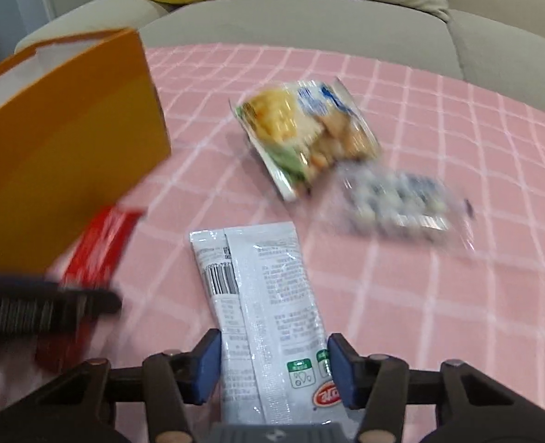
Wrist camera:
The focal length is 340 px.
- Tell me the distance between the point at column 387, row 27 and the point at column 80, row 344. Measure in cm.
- 61.6 cm
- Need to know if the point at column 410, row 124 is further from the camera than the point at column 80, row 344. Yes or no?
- yes
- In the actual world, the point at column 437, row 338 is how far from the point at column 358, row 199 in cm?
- 9.7 cm
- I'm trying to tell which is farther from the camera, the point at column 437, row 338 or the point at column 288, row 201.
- the point at column 288, row 201
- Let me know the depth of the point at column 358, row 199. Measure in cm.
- 21.2 cm
